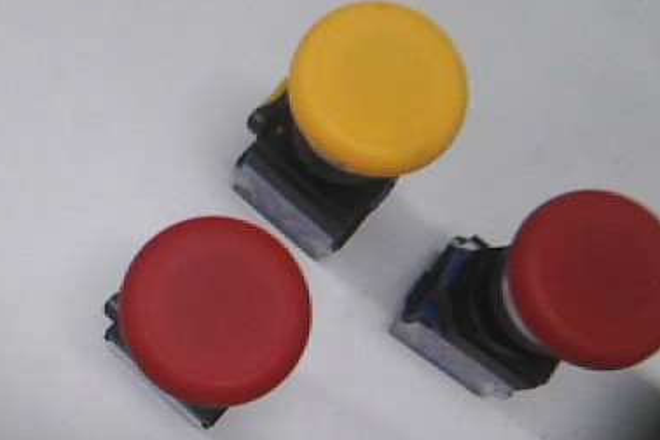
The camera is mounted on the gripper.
Question: Does the width of the yellow button at (379, 77) exceed 3 in?
Answer: Nope.

